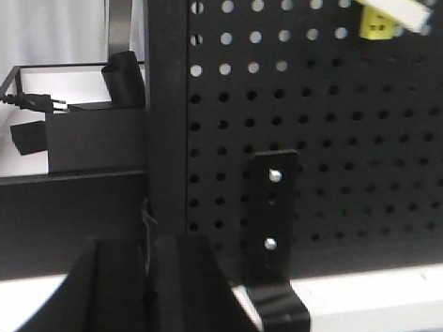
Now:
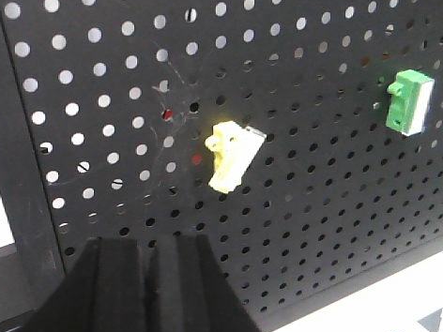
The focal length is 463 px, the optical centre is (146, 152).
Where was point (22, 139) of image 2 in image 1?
out of view
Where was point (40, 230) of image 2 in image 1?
[174, 33]
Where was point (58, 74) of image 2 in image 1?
out of view
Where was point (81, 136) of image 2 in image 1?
out of view
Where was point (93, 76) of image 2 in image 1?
out of view
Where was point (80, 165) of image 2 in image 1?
out of view
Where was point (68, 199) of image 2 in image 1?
[207, 6]
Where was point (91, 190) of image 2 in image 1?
[231, 4]
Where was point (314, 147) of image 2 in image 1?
out of view
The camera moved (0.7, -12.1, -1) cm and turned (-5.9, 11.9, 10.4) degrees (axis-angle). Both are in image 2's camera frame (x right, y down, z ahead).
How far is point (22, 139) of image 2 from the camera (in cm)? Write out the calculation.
Match in image 1: out of view, so can't triangulate
Depth: about 21.1 cm
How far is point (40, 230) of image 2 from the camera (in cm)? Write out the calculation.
Match in image 1: (174, 33)
Lens distortion: small
Corrected for the turn = (174, 33) rotated by (5.9, -11.9, -10.4) degrees = (49, -16)
Parallax in y = -16 - 230 = -246 px
Pixels from centre = -16 - 152 = -168 px
Depth = (focal length * move down - pixels from centre * move ahead) / parallax = (463 * (-12.1) - (-168) * (-1)) / (-246) = (-5602.3 - 168) / (-246) = -5770.3 / (-246) = 23.5 cm
